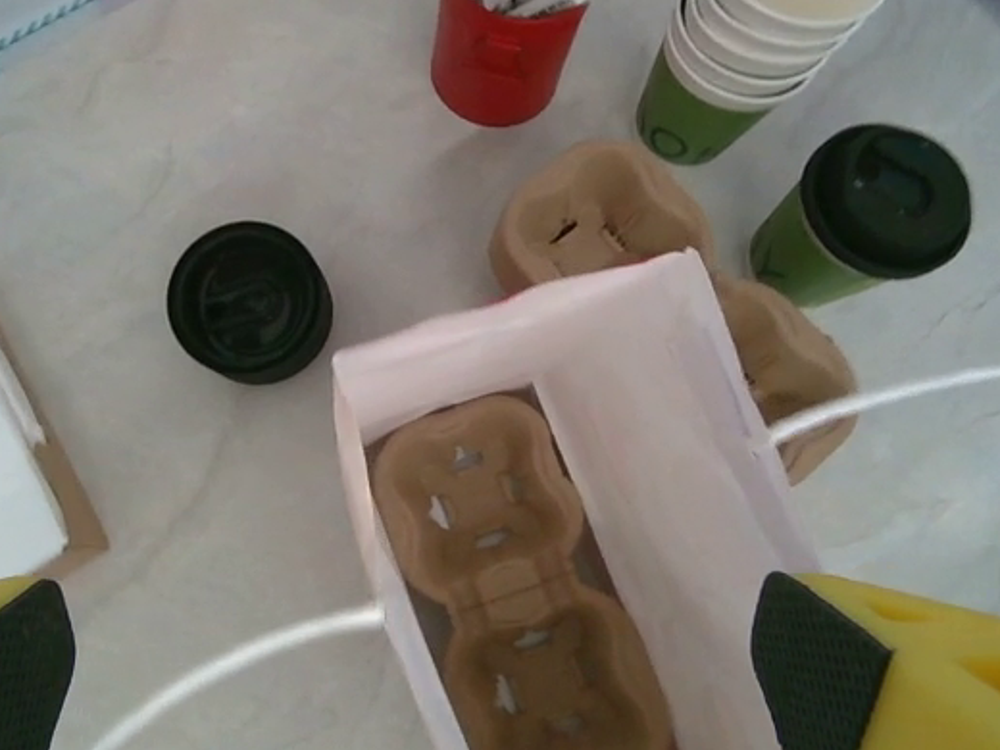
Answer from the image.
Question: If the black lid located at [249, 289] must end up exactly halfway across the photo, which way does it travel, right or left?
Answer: Right

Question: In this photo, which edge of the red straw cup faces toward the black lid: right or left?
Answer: Left

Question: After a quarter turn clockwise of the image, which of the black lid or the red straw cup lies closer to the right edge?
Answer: The red straw cup

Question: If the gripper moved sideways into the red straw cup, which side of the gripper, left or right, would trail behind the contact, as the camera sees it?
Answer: Left

